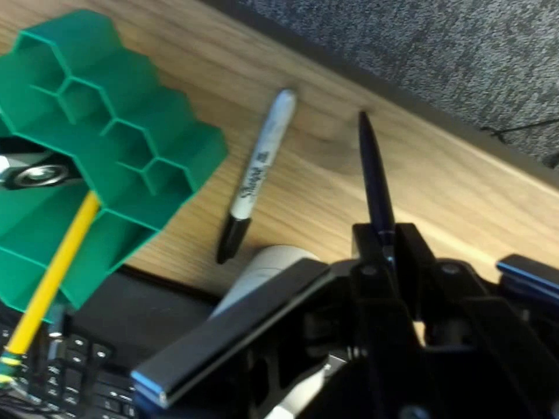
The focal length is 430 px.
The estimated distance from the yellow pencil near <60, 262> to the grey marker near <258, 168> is 107 millimetres.
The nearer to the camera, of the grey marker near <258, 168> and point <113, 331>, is the grey marker near <258, 168>.
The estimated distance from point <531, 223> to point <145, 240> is 204 millimetres.
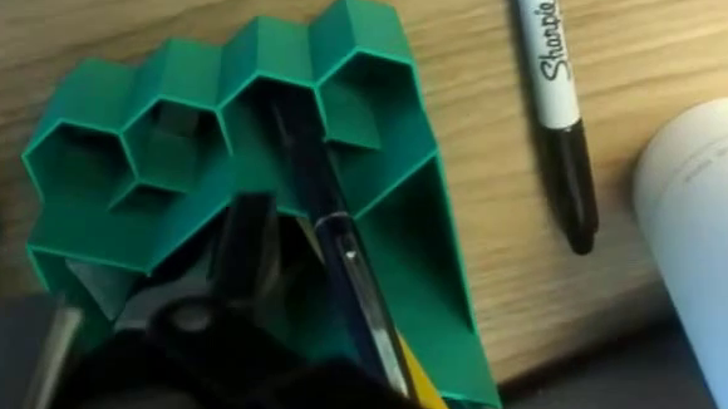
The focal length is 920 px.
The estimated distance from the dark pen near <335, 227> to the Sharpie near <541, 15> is 90 millimetres.
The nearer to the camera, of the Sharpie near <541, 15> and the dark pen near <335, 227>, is the dark pen.
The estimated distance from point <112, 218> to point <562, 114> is 130 millimetres.
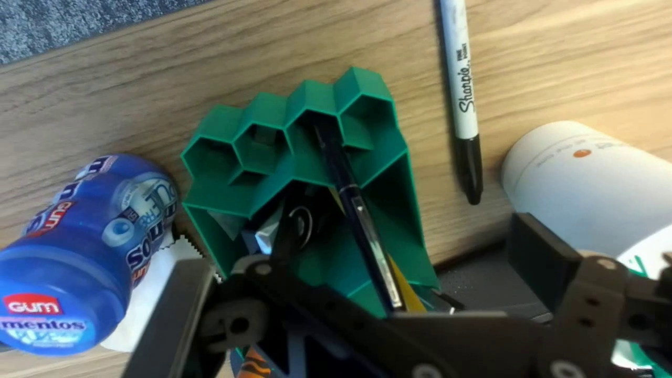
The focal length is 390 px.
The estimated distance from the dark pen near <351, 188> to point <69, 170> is 177 millimetres.
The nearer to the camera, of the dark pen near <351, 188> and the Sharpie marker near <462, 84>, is the dark pen.
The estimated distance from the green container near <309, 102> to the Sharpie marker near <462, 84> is 83 millimetres.
